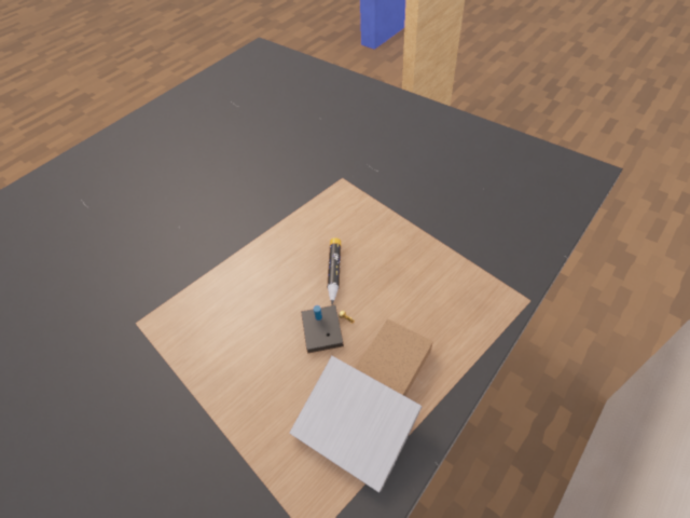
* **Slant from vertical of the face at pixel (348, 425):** 71°
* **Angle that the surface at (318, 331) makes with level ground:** 0°
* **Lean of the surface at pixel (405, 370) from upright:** 90°
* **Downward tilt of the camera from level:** 51°
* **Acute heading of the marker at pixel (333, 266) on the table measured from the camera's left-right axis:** 88°
